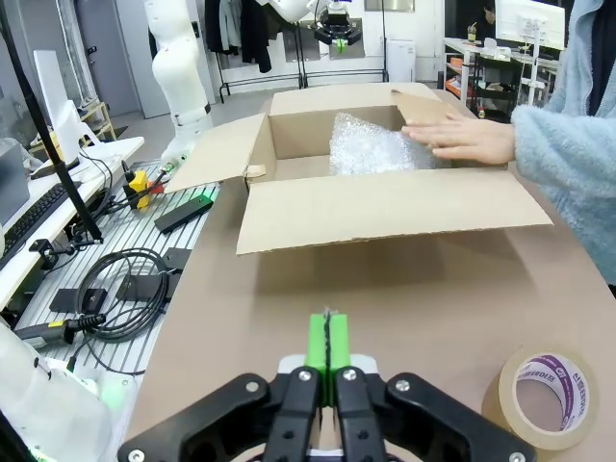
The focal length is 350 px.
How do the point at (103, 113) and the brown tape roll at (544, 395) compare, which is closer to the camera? The brown tape roll at (544, 395)
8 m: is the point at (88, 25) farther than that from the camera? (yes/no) No
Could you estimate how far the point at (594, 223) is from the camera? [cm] 46.9 cm
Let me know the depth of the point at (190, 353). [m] 0.356 m
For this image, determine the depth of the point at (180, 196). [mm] 902 mm
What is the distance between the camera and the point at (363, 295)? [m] 0.397 m
